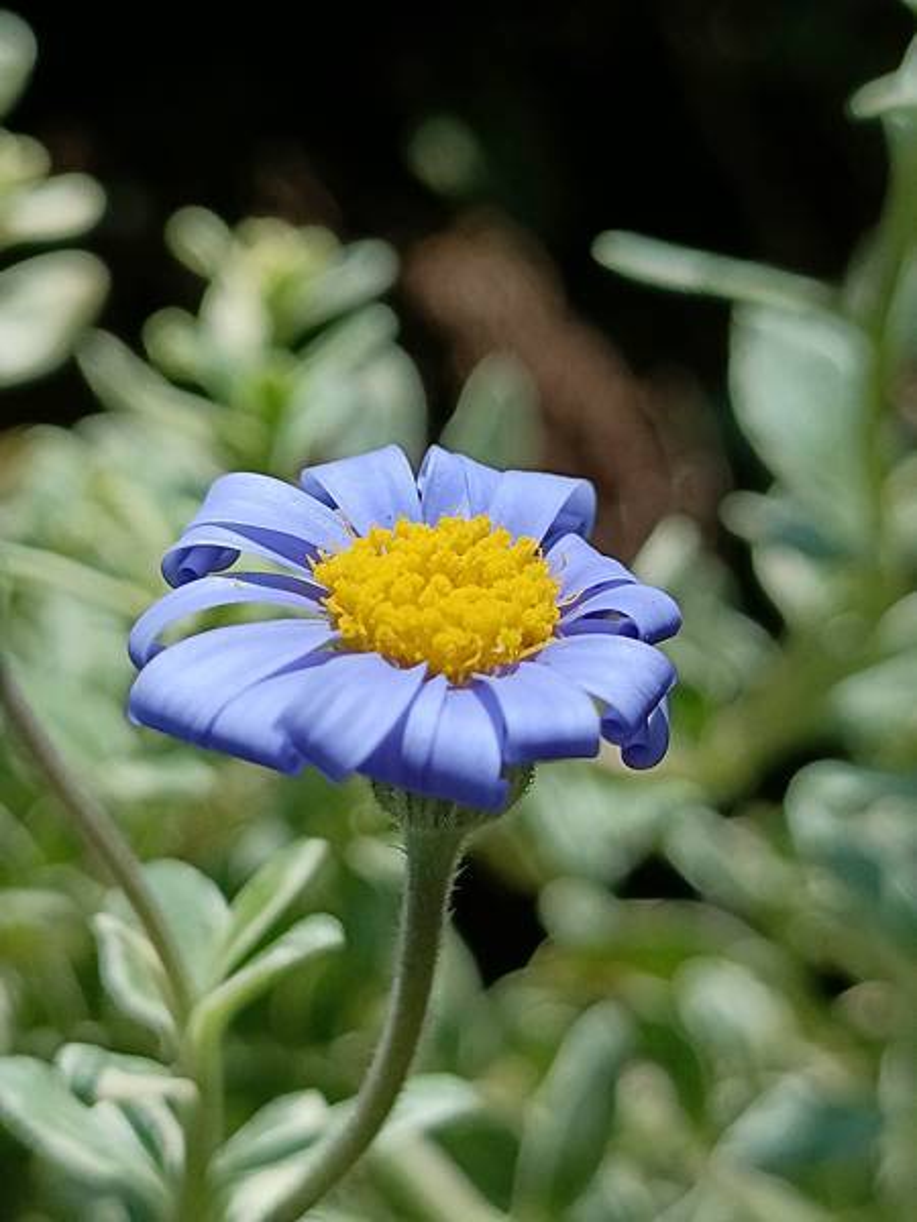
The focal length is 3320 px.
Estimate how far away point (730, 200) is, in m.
0.310
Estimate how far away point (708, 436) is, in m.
0.284
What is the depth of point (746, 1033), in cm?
21.3
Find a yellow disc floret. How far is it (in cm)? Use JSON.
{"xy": [443, 595], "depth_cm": 14.4}
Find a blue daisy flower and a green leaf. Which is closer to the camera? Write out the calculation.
Blue daisy flower: at (408, 630), depth ≈ 14.3 cm
Green leaf: at (807, 412), depth ≈ 22.0 cm
Compare the depths: 14.3 < 22.0
Closer: blue daisy flower
